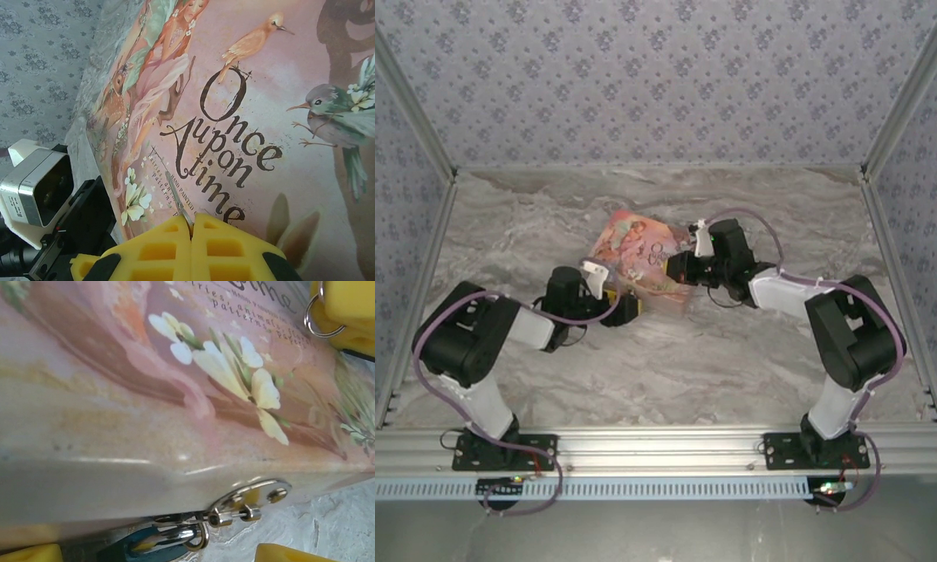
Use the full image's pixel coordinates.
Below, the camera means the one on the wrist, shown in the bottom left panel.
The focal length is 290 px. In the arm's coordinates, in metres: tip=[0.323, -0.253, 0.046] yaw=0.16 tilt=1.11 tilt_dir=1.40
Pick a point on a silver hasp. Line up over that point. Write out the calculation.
Silver hasp: pixel (248, 500)
Where the gripper would land: (157, 560)
Offset right in the picture ≈ 0.000 m
Offset up in the picture ≈ 0.007 m
Picture right, in the arm's axes = (cos(yaw), sin(yaw)) = (cos(0.16), sin(0.16)) = (0.987, 0.159)
Picture up, in the arm's axes = (-sin(yaw), cos(yaw)) = (-0.159, 0.987)
Move = offset right · picture right + offset up · picture up = 0.000 · (0.987, 0.159) + 0.007 · (-0.159, 0.987) = (-0.001, 0.007) m
New position = tip + move = (0.323, -0.253) + (-0.001, 0.007) = (0.322, -0.246) m
Distance to move = √((-0.001)² + 0.007²) = 0.007 m
Already lined up (within 0.02 m)? 0.007 < 0.02, so yes
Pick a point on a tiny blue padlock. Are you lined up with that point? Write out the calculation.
Tiny blue padlock: pixel (139, 548)
Where the gripper would land: (157, 560)
Offset right in the picture ≈ -0.005 m
Offset up in the picture ≈ 0.004 m
Picture right, in the arm's axes = (cos(yaw), sin(yaw)) = (cos(0.16), sin(0.16)) = (0.987, 0.159)
Picture up, in the arm's axes = (-sin(yaw), cos(yaw)) = (-0.159, 0.987)
Move = offset right · picture right + offset up · picture up = -0.005 · (0.987, 0.159) + 0.004 · (-0.159, 0.987) = (-0.006, 0.003) m
New position = tip + move = (0.323, -0.253) + (-0.006, 0.003) = (0.317, -0.250) m
Distance to move = √((-0.006)² + 0.003²) = 0.007 m
Lined up (within 0.02 m)? 0.007 < 0.02, so yes
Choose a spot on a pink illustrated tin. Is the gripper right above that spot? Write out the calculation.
Pink illustrated tin: pixel (99, 387)
Where the gripper would land: (157, 560)
Offset right in the picture ≈ -0.045 m
Offset up in the picture ≈ 0.006 m
Picture right, in the arm's axes = (cos(yaw), sin(yaw)) = (cos(0.16), sin(0.16)) = (0.987, 0.159)
Picture up, in the arm's axes = (-sin(yaw), cos(yaw)) = (-0.159, 0.987)
Move = offset right · picture right + offset up · picture up = -0.045 · (0.987, 0.159) + 0.006 · (-0.159, 0.987) = (-0.045, -0.001) m
New position = tip + move = (0.323, -0.253) + (-0.045, -0.001) = (0.278, -0.254) m
Distance to move = √((-0.045)² + (-0.001)²) = 0.045 m
Lined up (within 0.02 m)? 0.045 ≥ 0.02, so no
